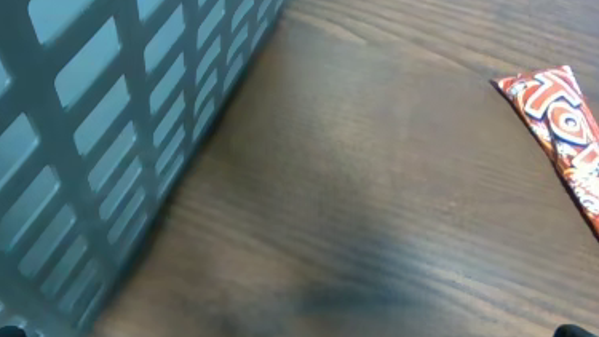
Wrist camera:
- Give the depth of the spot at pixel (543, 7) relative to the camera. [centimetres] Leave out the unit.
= 42.1
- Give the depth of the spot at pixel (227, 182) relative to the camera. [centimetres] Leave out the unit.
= 30.6
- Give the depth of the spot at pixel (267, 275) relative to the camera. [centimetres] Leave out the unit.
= 27.8
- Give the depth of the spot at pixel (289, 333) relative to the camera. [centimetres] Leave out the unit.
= 26.3
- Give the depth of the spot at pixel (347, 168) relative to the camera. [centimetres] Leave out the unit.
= 32.0
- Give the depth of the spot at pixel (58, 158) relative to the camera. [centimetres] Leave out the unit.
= 15.3
